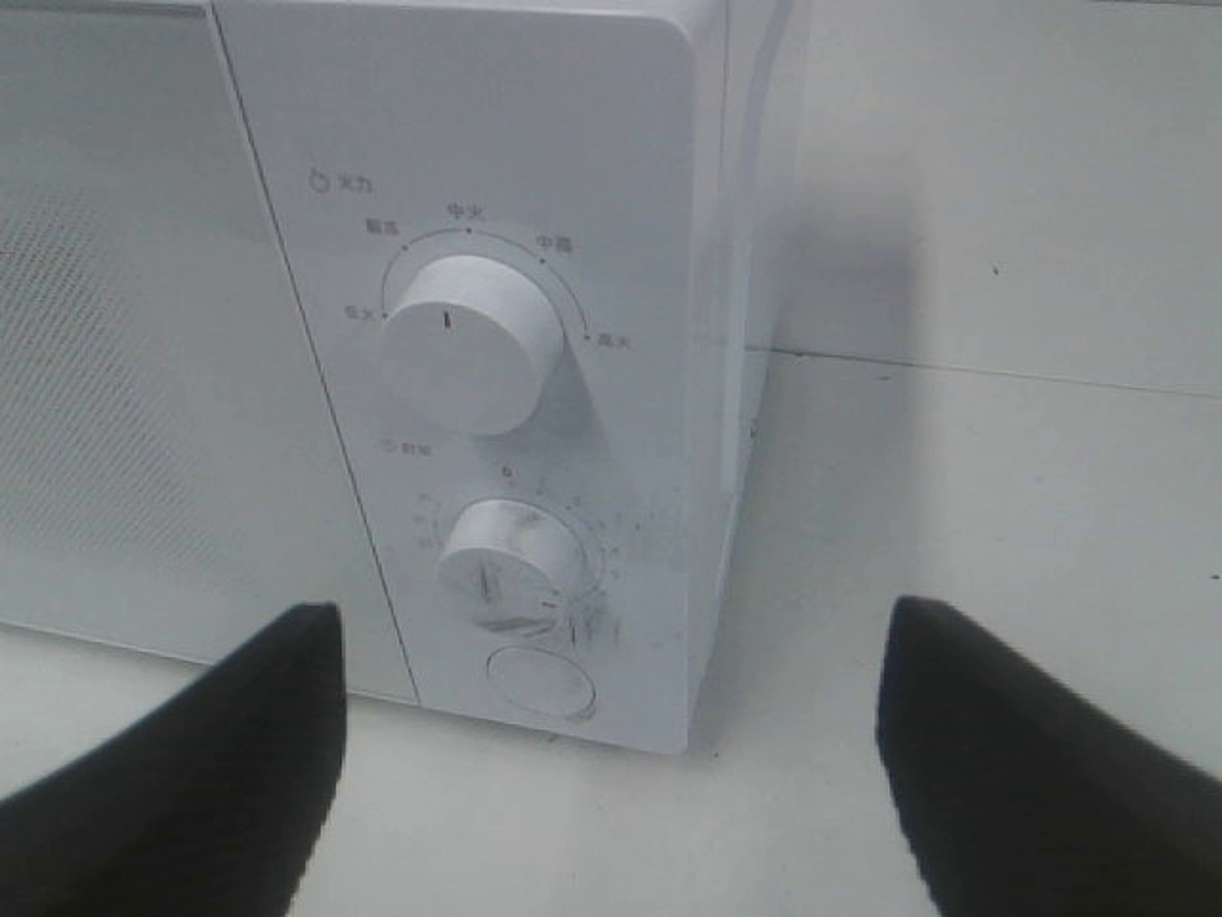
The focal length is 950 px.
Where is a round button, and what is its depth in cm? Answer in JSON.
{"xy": [472, 335], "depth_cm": 19.4}
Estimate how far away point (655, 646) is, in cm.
27.6
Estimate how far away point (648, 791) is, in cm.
32.3
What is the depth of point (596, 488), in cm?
23.8
